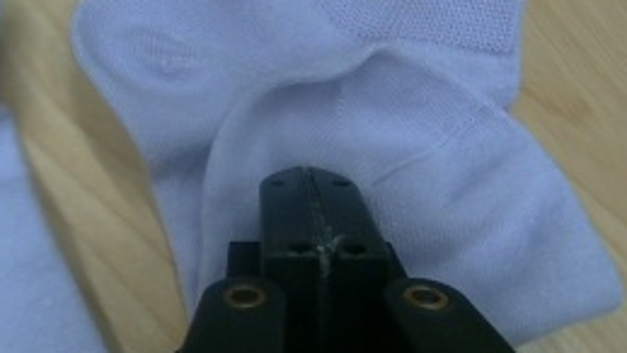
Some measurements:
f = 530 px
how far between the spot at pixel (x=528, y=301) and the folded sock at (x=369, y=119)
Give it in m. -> about 0.046 m
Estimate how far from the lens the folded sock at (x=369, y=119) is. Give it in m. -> about 0.104 m
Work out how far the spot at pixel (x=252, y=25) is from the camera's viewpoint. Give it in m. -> about 0.105 m
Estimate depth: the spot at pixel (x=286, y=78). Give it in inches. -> about 3.9 in
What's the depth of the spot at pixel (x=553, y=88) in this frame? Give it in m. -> about 0.146 m
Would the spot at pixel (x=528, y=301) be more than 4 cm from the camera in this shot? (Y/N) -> Y
